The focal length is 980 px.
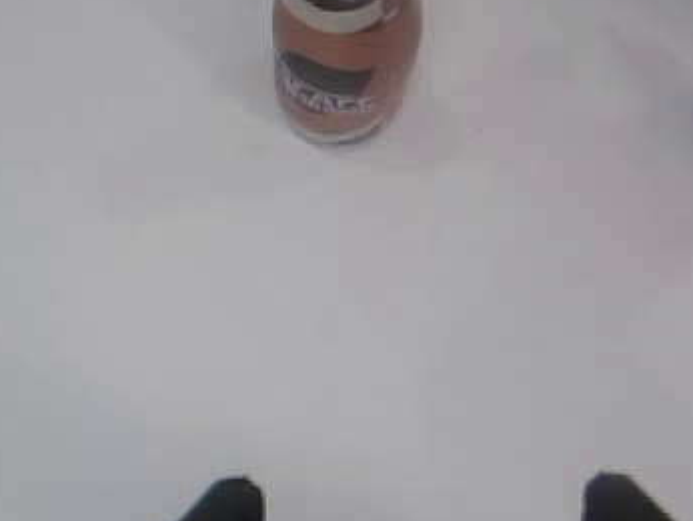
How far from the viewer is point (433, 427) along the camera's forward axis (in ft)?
1.39

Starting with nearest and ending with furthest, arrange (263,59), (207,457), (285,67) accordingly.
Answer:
1. (285,67)
2. (207,457)
3. (263,59)

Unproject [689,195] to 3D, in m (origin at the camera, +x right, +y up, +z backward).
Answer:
(0.159, 0.030, -0.449)

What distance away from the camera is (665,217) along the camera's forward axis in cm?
44.7

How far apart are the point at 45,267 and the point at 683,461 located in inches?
11.43

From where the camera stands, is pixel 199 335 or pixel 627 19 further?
pixel 627 19

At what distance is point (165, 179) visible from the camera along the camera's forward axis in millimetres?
438

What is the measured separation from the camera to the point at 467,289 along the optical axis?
0.44m

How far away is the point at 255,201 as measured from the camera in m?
0.44

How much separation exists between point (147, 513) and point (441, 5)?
262 millimetres

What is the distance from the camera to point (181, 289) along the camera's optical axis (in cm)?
43.0

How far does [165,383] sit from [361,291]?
93mm

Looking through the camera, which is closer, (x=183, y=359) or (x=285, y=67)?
(x=285, y=67)

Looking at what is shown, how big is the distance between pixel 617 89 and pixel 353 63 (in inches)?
6.29

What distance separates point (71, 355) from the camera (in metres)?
0.42

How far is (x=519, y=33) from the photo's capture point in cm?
45.9

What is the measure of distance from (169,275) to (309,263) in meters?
0.06

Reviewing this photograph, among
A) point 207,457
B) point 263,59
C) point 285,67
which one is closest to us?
point 285,67

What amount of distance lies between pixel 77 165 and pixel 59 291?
0.183 feet

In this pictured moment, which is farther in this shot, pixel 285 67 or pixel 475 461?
pixel 475 461

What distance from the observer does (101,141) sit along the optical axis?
1.444 ft

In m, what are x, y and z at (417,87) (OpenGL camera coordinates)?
(0.033, 0.079, -0.452)

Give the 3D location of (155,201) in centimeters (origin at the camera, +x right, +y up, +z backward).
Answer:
(-8.3, 2.6, -43.6)
